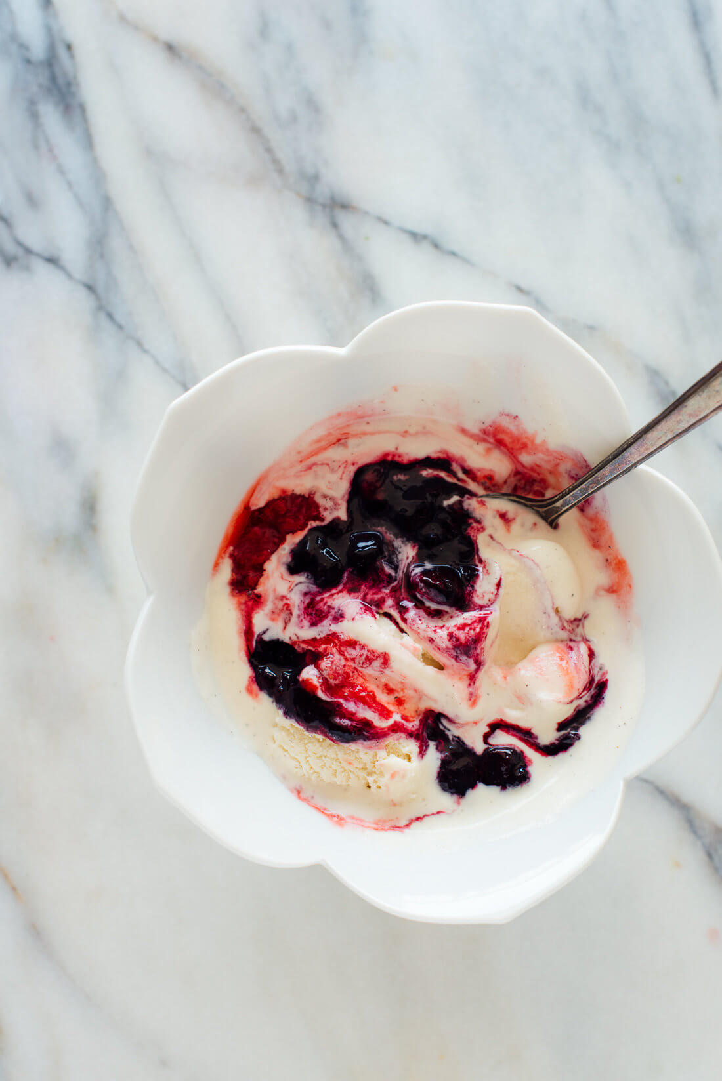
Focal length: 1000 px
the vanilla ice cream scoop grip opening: 4.1 in
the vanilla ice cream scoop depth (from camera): 9.8 in
